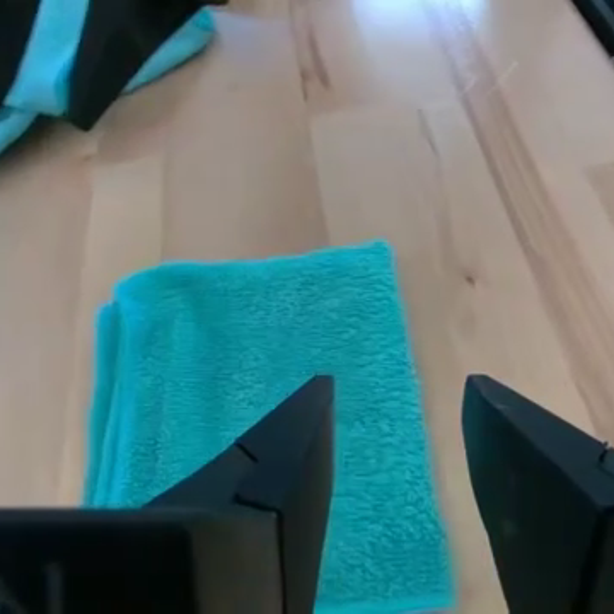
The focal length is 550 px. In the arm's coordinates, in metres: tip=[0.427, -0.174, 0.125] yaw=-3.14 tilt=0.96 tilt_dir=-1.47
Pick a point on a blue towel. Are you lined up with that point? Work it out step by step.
Blue towel: at (219, 333)
Where the gripper would land if lowered vertically: (419, 541)
Offset right in the picture ≈ -0.088 m
Offset up in the picture ≈ 0.095 m
Picture right, in the arm's axes = (cos(yaw), sin(yaw)) = (cos(-3.14), sin(-3.14)) = (-1.000, -0.002)
Picture up, in the arm's axes = (-sin(yaw), cos(yaw)) = (0.002, -1.000)
Move = offset right · picture right + offset up · picture up = -0.088 · (-1.000, -0.002) + 0.095 · (0.002, -1.000) = (0.088, -0.095) m
New position = tip + move = (0.427, -0.174) + (0.088, -0.095) = (0.515, -0.269) m
Length of the move = √(0.088² + (-0.095)²) = 0.129 m
Lined up (within 0.02 m)? 0.129 ≥ 0.02, so no
